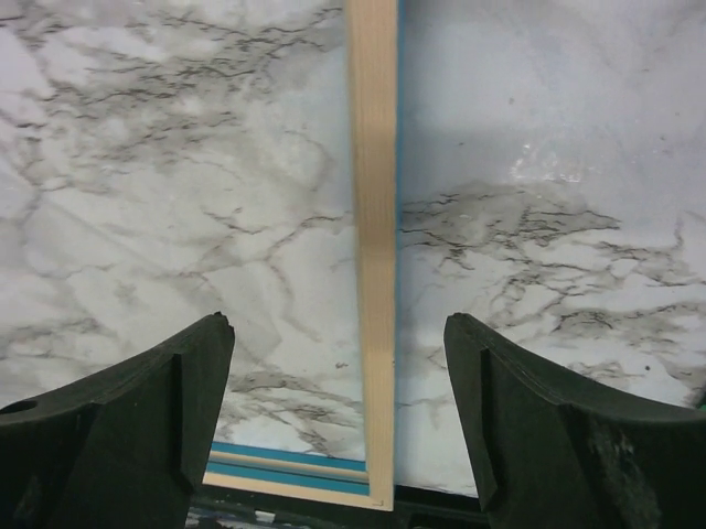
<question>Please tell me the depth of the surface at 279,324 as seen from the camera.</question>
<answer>9.4 inches</answer>
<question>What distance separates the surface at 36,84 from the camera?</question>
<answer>7.5 inches</answer>
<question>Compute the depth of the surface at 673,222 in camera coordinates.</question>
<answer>6.8 inches</answer>
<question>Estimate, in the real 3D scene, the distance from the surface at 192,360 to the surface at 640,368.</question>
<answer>8.4 inches</answer>
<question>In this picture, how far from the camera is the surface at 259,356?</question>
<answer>10.0 inches</answer>
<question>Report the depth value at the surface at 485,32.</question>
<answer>5.9 inches</answer>
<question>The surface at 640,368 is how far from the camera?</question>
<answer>8.4 inches</answer>
